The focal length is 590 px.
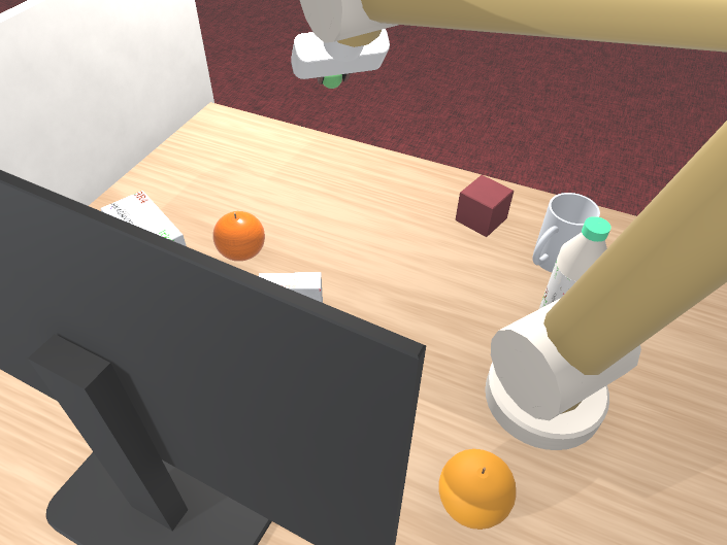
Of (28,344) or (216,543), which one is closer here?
(28,344)

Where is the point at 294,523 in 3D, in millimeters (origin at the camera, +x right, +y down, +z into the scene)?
(-56, 204, 474)

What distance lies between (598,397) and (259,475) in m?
0.435

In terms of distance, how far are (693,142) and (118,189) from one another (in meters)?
2.263

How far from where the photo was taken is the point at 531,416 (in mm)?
670

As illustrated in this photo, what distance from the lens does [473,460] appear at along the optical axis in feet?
1.950

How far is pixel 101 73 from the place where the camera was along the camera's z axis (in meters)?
0.909

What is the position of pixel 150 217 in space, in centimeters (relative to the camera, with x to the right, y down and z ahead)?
(-29.8, -7.6, 82.4)

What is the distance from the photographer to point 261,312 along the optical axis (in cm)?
27.5

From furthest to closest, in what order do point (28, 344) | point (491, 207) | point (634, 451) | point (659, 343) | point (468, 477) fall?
point (491, 207) → point (659, 343) → point (634, 451) → point (468, 477) → point (28, 344)

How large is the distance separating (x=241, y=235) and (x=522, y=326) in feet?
1.361

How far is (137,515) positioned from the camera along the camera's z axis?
611mm

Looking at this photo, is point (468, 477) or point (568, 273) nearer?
point (468, 477)

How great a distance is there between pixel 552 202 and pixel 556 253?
74 millimetres

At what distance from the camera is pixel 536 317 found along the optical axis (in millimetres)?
633

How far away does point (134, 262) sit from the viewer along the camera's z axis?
0.302 meters

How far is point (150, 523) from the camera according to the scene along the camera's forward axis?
0.605 meters
